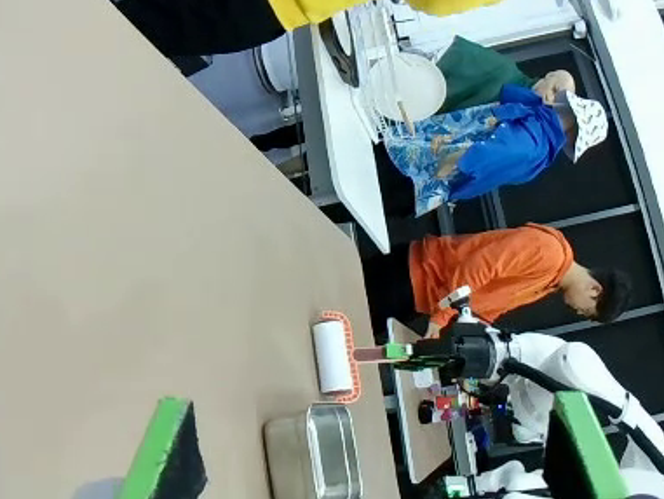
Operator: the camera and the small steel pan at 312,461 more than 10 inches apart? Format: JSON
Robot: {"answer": true}
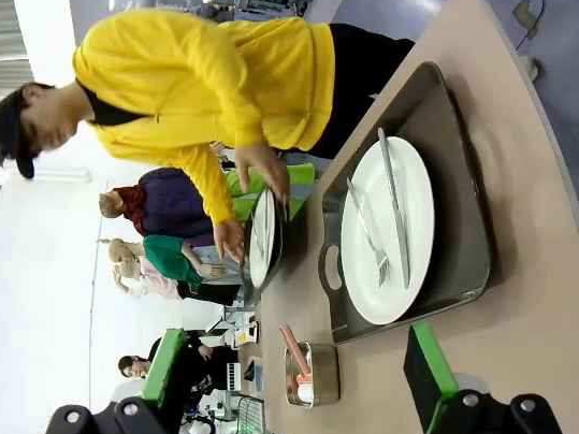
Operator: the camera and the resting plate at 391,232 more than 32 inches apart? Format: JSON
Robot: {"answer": false}
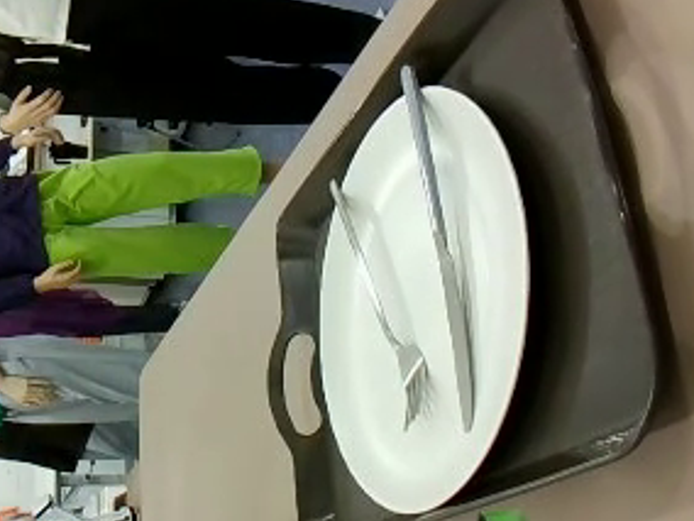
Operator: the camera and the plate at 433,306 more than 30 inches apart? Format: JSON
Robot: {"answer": false}
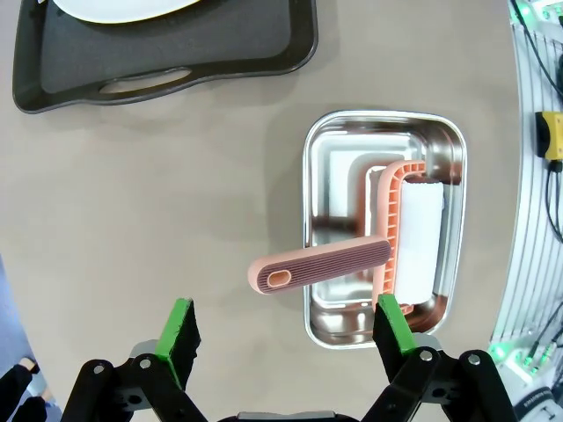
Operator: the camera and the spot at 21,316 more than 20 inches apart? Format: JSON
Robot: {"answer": false}
